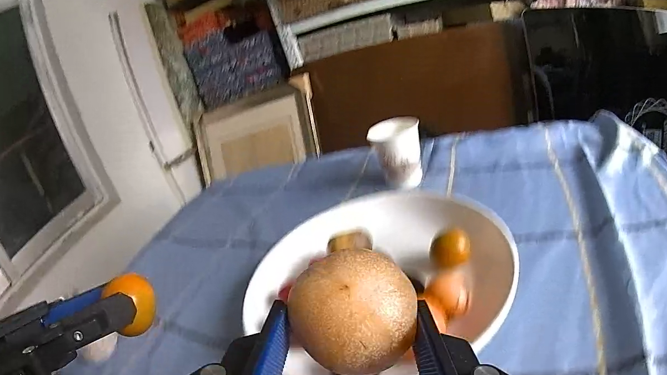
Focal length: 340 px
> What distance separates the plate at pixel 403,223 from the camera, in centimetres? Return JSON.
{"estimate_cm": 39.2}
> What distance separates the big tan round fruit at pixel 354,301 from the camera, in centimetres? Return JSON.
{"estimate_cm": 10.5}
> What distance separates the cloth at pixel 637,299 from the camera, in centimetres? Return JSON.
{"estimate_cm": 19.9}
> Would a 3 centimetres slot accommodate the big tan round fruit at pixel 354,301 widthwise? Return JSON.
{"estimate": false}
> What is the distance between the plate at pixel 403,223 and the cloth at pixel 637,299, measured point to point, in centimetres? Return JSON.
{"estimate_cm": 26.5}
